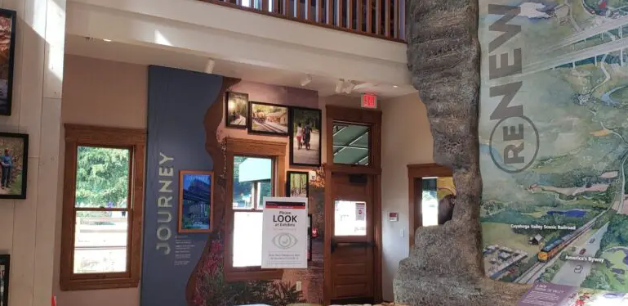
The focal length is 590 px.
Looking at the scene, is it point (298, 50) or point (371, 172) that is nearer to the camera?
point (298, 50)

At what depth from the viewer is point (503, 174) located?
6.11 m

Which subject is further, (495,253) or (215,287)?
(215,287)

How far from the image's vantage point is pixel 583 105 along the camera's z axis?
5.51 m

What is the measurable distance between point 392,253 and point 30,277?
6076 millimetres

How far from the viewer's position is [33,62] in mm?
4395

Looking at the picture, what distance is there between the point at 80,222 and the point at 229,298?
216 cm

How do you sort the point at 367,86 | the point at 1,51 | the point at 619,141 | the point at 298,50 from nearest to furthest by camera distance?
the point at 1,51 < the point at 619,141 < the point at 298,50 < the point at 367,86

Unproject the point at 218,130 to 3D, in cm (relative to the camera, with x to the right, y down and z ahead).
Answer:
(-128, -30, 777)

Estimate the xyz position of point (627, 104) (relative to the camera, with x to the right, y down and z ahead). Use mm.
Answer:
(2696, -418, 5219)

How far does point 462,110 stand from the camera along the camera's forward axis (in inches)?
255

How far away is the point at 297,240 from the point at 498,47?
325cm

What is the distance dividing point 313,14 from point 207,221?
3231mm

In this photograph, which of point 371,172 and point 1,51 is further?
point 371,172

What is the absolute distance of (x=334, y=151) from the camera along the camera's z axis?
9333mm

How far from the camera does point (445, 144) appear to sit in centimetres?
664

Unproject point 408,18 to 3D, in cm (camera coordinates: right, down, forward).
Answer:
(118, -168, 741)

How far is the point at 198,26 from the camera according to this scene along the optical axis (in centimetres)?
587

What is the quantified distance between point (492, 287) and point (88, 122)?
16.1 ft

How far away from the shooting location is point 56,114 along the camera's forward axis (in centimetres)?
445

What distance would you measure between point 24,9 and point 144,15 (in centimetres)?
130

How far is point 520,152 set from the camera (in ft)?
19.6

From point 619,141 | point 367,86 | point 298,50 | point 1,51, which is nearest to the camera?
point 1,51
